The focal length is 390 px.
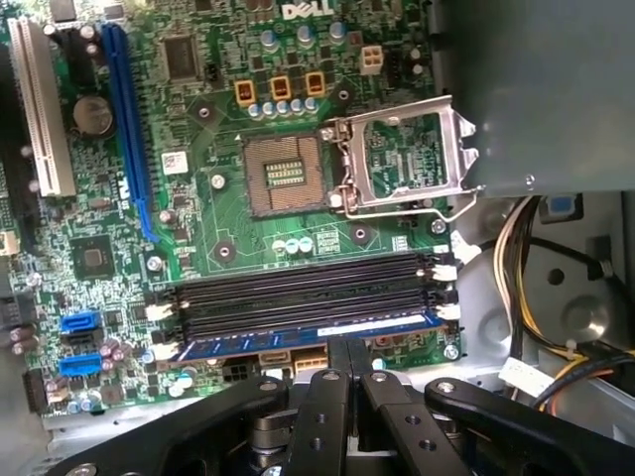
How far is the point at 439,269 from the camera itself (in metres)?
0.202

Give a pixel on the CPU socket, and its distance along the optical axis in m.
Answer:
[285,174], 0.211 m

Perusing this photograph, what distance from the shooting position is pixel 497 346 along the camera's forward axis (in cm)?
23.5

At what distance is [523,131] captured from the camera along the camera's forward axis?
0.487 ft

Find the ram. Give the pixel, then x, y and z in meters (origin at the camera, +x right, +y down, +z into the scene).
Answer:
[298,340], at (-0.010, 0.049, 0.196)

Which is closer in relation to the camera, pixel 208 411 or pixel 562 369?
pixel 208 411

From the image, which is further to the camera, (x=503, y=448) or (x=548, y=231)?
(x=548, y=231)

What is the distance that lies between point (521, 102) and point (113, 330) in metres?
0.228

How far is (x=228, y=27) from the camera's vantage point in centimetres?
20.3

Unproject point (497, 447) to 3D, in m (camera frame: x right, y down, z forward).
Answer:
(0.044, 0.050, 0.094)

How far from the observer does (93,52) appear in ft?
0.646

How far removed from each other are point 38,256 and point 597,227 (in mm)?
318

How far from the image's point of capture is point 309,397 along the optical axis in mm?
103

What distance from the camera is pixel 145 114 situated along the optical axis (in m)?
0.206

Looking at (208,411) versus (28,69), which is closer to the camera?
(208,411)

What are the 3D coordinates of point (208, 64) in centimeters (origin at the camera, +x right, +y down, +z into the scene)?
(-5.5, -8.9, 19.5)

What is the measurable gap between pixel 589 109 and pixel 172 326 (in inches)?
7.84

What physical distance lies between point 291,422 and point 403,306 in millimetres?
119

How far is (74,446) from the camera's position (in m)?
0.225
